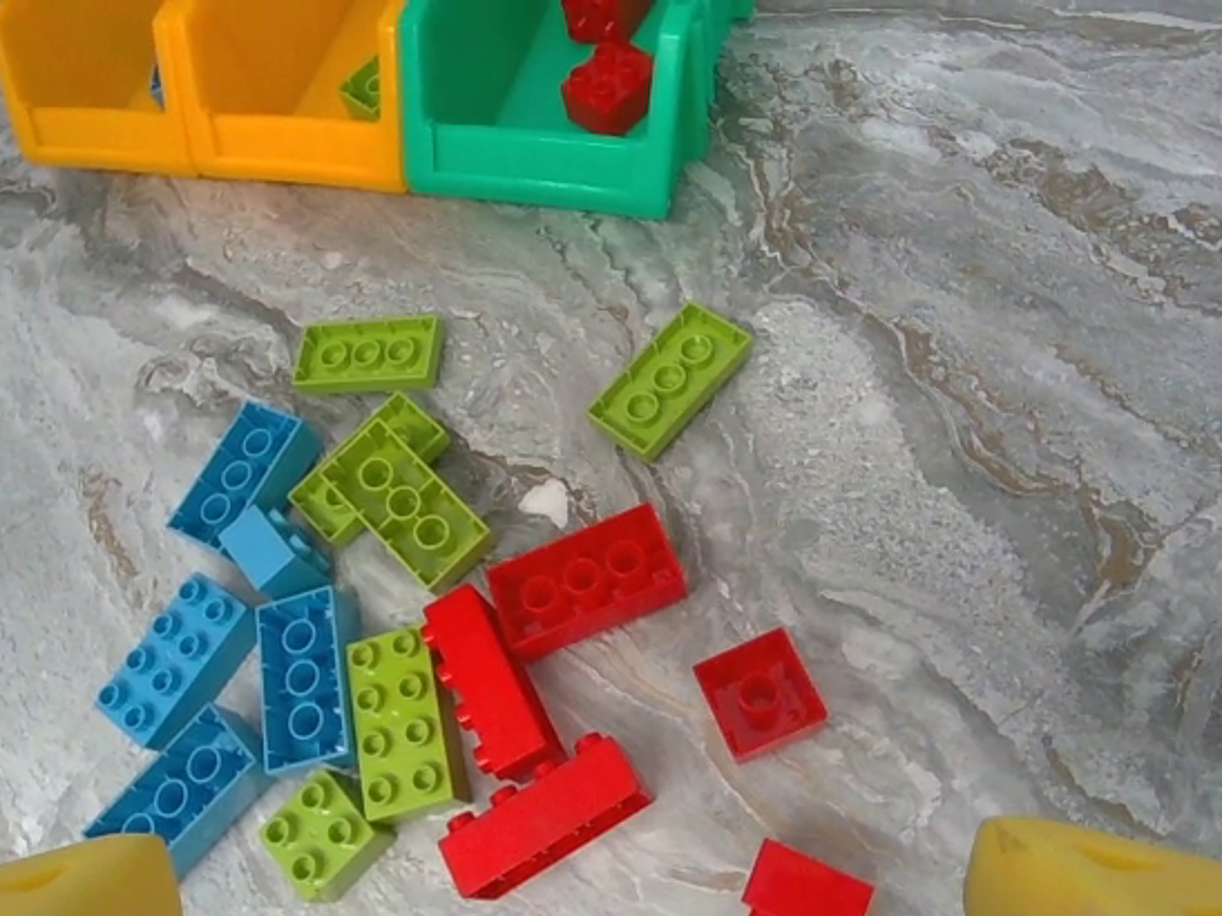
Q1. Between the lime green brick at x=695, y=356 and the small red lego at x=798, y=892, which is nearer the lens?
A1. small red lego

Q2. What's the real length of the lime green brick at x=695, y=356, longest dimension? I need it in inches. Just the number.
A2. 2.5

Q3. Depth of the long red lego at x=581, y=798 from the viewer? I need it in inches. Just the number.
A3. 10.4

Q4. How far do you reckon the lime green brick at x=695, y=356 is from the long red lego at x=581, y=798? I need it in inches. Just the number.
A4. 6.9

